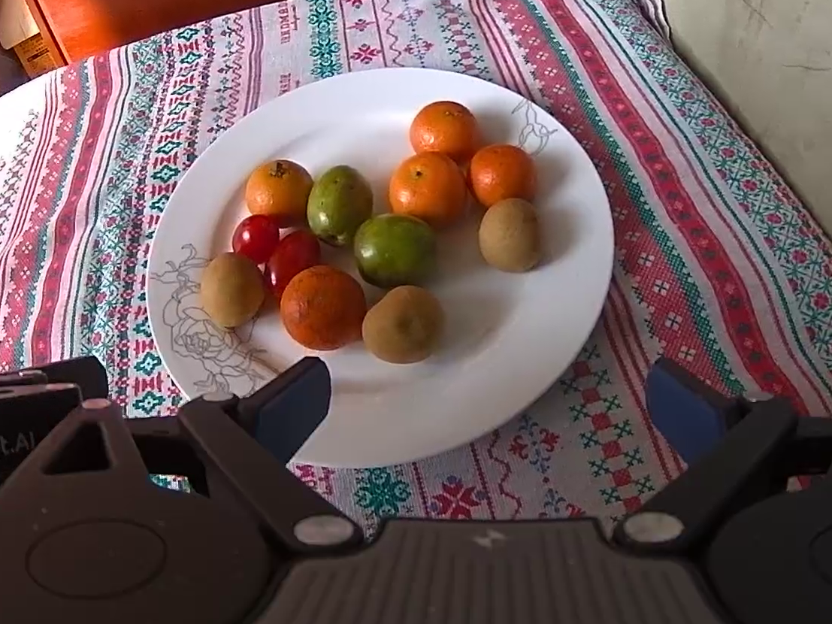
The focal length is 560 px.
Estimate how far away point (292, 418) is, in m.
0.104
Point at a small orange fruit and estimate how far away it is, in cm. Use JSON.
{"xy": [501, 171], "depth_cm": 22.5}
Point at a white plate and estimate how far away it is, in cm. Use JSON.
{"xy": [514, 331], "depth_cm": 20.3}
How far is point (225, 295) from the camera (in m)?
0.194
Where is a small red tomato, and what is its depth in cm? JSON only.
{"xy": [255, 239], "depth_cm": 21.1}
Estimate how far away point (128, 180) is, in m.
0.257
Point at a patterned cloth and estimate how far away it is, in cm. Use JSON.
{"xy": [21, 249], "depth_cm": 22.9}
